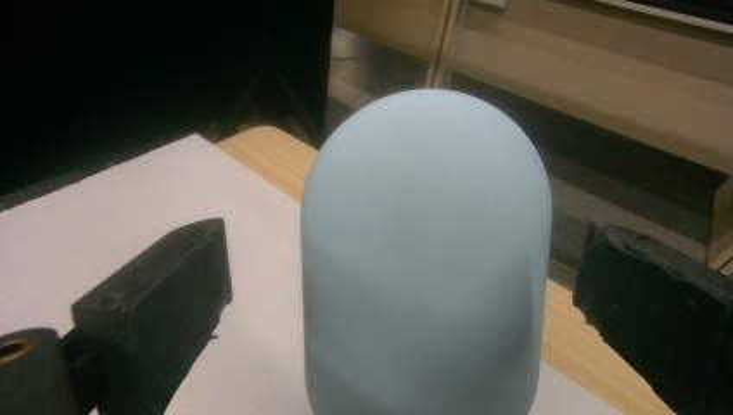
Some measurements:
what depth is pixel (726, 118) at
1.122 metres
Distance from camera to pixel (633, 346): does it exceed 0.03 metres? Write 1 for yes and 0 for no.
1
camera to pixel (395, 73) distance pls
2.315 metres
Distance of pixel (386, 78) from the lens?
2.245 metres
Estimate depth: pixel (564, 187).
1.592 metres
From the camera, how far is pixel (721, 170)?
1.194 metres
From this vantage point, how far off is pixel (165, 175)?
0.378 metres
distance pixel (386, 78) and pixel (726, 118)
1.561 metres
